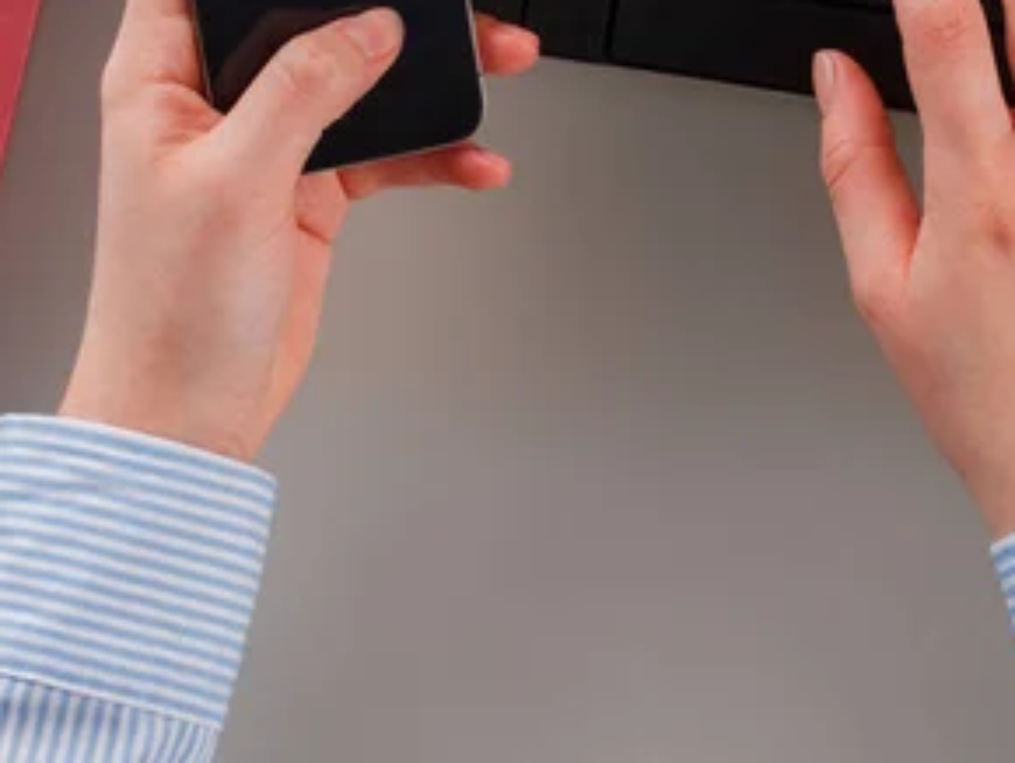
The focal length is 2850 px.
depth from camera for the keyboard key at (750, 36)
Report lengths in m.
0.643m

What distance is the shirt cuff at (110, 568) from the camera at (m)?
0.595m

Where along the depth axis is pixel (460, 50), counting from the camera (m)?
0.616m

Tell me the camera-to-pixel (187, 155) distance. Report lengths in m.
0.586m

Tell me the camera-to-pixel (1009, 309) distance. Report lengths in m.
0.613m

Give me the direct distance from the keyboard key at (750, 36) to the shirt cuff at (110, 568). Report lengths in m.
0.183m

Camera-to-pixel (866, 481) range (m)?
0.650m

